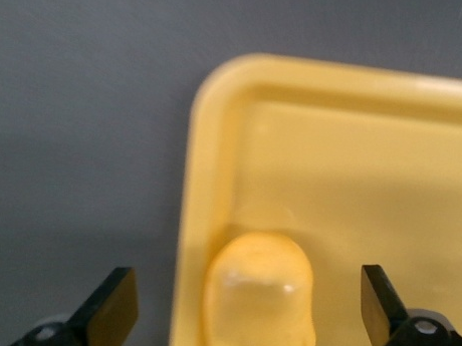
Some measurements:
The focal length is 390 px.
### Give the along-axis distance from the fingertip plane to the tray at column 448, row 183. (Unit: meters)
About 0.085 m.

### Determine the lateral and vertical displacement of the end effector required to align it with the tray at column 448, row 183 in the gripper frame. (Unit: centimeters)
Move 12.1 cm to the right and 3.1 cm up.

